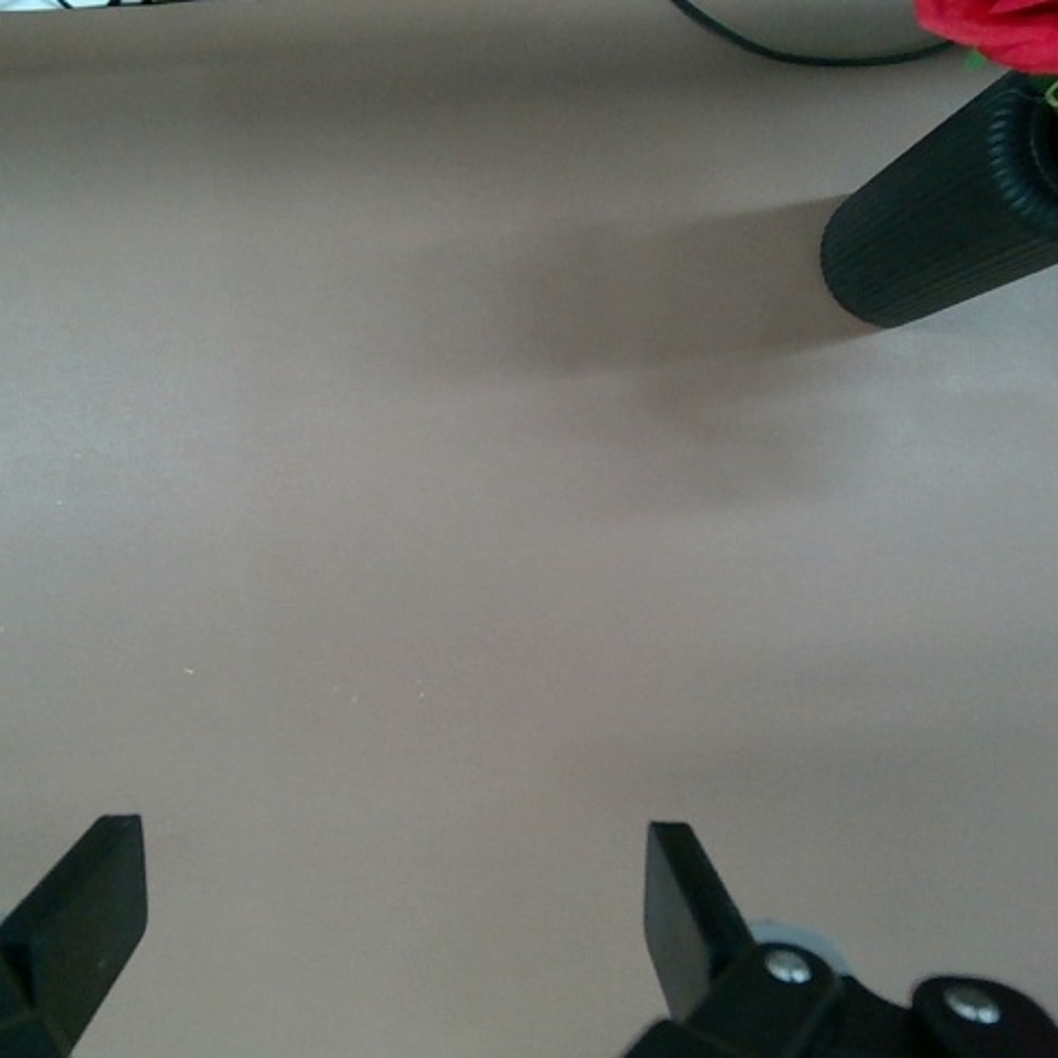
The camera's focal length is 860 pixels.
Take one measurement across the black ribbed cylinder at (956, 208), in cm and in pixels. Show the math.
Actual size ≈ 8.9 cm
Opposite edges: (911, 150), (1012, 281)
Size in pixels = √((1012 − 911)² + (281 − 150)²) = 165 px
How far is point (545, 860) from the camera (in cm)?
58.7
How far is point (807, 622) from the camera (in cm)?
58.2
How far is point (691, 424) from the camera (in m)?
0.576
